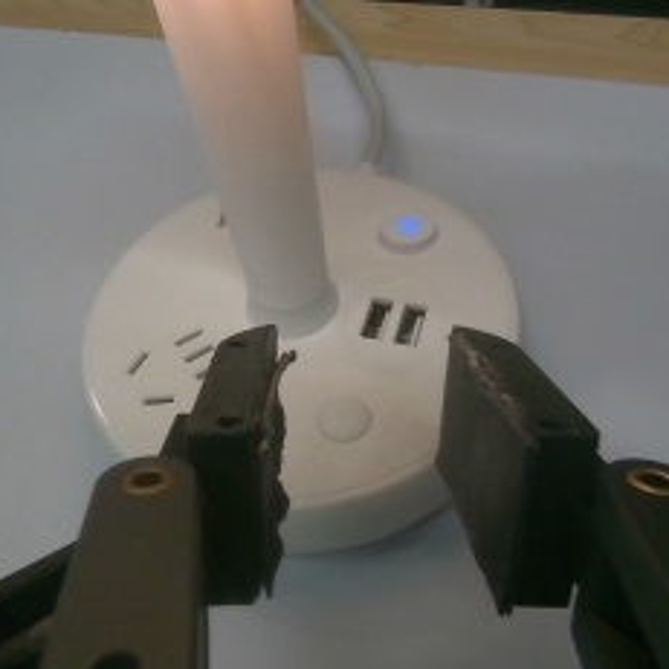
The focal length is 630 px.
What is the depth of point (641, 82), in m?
0.282
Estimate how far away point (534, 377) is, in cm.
8.4
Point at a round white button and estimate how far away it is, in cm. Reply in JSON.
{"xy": [346, 415], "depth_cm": 14.2}
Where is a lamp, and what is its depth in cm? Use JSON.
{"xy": [348, 293], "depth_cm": 16.5}
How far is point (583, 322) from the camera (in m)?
0.189
